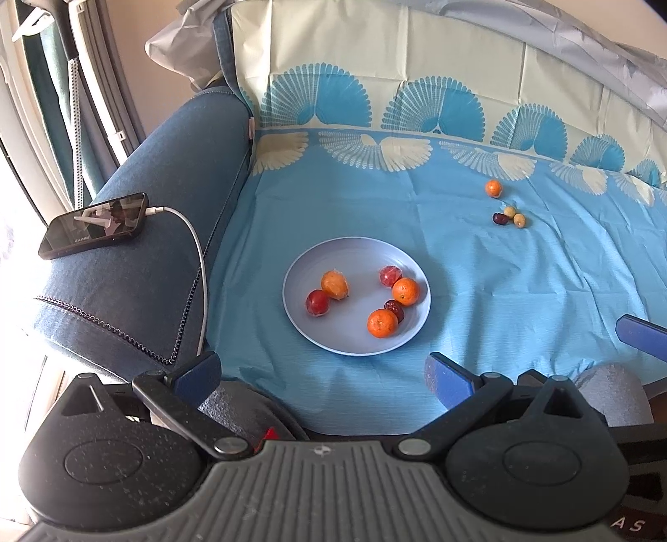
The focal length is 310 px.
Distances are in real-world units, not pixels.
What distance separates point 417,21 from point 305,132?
0.392 meters

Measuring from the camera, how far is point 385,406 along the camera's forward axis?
332mm

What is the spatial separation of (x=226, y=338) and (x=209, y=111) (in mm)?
475

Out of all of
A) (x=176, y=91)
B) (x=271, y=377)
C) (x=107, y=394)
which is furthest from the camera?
(x=176, y=91)

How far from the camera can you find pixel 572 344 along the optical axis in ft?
1.182

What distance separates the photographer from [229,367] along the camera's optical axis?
337mm

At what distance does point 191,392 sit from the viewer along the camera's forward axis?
0.103 meters

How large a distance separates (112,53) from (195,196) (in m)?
0.790

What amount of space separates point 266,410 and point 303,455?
0.838 ft

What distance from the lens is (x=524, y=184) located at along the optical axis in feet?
2.029

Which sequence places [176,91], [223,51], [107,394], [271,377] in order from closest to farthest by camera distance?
[107,394] → [271,377] → [223,51] → [176,91]

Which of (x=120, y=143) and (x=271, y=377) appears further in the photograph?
(x=120, y=143)

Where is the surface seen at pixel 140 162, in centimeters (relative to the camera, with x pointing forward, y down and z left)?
(40.1, -17.3, 30.1)

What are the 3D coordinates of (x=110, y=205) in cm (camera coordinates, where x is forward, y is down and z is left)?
(31.7, -8.5, 28.2)

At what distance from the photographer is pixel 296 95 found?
641 millimetres

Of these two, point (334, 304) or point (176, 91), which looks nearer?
point (334, 304)

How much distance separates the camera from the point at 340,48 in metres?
0.578

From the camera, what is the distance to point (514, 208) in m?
0.539

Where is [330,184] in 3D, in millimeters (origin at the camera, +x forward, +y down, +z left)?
(612, -174, 5)

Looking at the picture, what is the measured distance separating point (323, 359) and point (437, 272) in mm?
224

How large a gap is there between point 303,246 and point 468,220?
30.7 cm

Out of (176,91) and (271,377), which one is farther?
(176,91)

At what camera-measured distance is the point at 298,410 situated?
32.8cm
